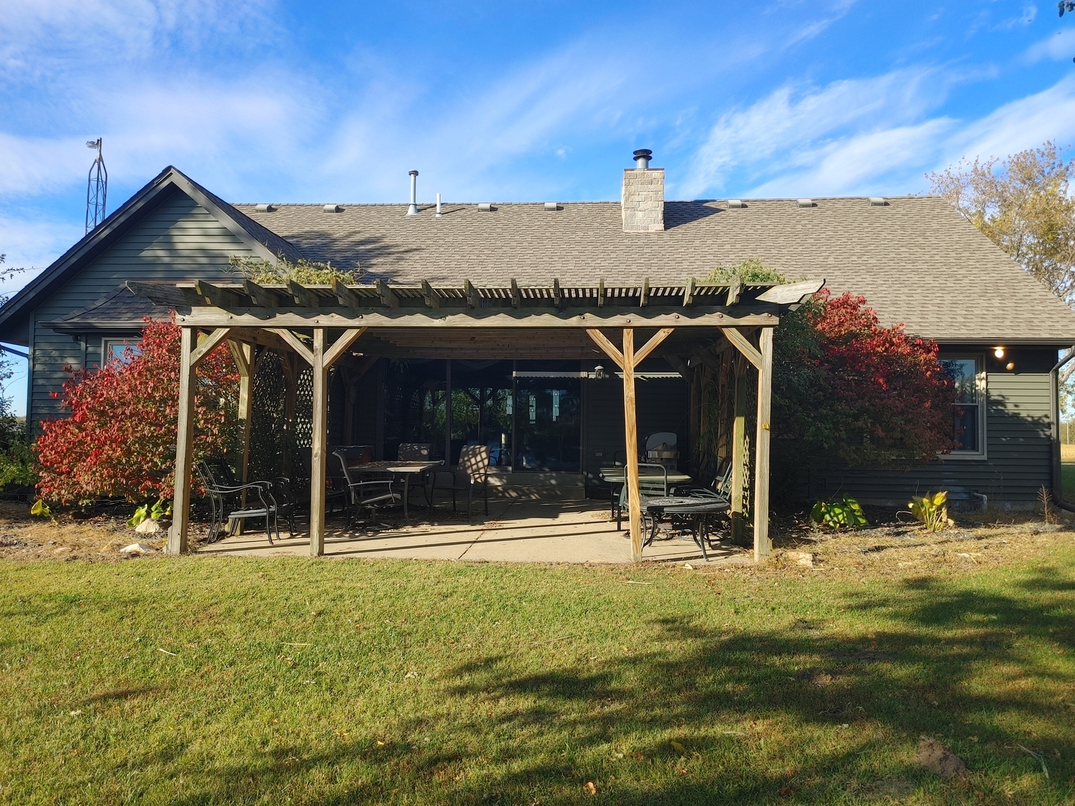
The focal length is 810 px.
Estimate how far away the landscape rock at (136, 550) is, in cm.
841.0
